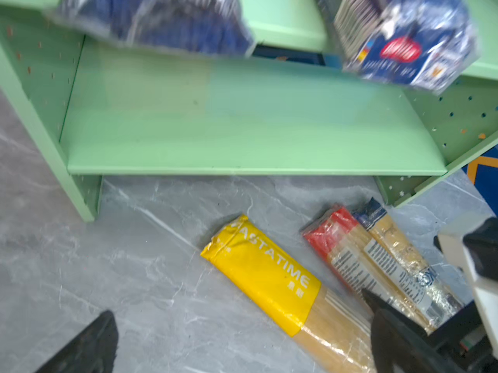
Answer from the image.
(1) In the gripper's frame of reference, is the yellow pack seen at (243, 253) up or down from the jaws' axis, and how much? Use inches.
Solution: Down by 5.9 inches
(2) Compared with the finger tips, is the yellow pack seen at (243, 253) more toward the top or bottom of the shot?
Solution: Top
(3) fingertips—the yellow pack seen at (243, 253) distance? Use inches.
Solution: About 10.0 inches
